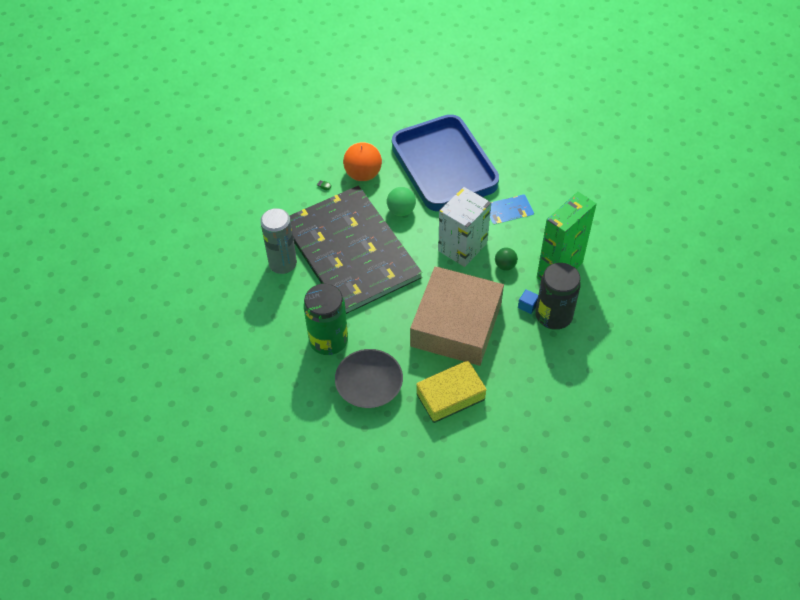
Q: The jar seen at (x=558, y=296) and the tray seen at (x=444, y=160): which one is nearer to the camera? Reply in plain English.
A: The jar is closer.
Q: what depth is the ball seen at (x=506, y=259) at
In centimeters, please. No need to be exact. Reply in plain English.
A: Around 183 cm.
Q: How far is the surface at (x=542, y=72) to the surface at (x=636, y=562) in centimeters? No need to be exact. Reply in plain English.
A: ~110 cm
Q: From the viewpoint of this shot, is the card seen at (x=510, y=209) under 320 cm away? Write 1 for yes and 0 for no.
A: 1
